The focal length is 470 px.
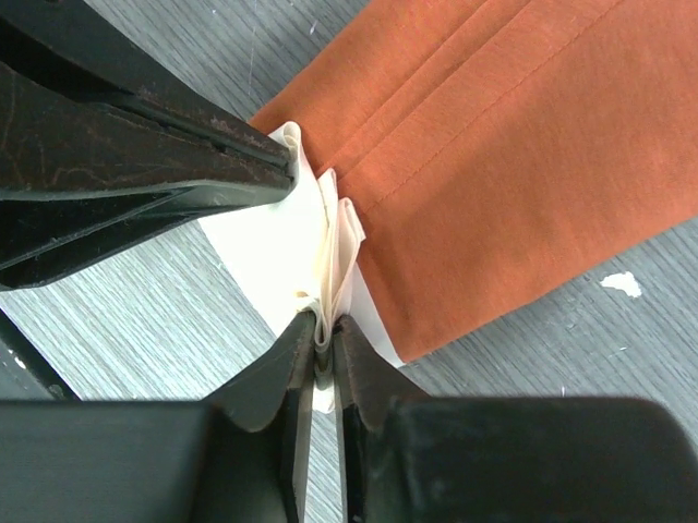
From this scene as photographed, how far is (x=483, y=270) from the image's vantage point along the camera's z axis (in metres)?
0.134

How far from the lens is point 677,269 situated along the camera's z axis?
0.132m

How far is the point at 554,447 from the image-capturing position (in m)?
0.033

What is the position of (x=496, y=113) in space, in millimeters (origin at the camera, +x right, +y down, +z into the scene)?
(38, -38, 124)

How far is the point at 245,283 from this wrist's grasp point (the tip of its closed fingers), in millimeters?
33

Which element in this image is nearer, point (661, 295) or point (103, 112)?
point (103, 112)

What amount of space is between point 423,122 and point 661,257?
7.5 centimetres

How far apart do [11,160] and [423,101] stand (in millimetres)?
99

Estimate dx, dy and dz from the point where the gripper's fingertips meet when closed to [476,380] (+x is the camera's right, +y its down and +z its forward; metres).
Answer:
(0.050, 0.019, 0.004)

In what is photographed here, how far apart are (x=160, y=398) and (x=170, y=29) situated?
136mm

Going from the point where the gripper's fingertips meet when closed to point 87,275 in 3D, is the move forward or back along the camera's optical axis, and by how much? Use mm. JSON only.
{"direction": "forward", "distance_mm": 32}

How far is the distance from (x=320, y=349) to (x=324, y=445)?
58 mm

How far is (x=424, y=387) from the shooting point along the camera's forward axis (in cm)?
15.8

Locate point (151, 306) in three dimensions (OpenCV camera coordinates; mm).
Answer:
(-76, 17, 177)

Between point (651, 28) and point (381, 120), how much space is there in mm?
66

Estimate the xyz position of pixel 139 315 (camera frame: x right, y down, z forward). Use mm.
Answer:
(-81, 21, 179)

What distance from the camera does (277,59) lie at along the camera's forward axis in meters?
0.144

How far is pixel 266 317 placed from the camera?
16.5cm

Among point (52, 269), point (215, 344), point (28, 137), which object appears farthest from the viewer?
point (215, 344)

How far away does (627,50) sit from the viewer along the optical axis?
0.112 metres

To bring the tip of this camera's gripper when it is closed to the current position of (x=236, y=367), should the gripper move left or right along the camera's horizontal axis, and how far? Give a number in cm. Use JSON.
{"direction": "left", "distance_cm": 3.3}

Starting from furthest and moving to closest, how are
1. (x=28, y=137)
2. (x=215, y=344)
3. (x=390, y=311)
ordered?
(x=215, y=344), (x=390, y=311), (x=28, y=137)

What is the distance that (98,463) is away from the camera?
0.031 m

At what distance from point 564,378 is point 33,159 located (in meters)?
0.146

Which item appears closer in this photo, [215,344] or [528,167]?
[528,167]

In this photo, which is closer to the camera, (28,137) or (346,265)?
(28,137)

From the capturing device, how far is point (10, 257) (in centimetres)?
9.8
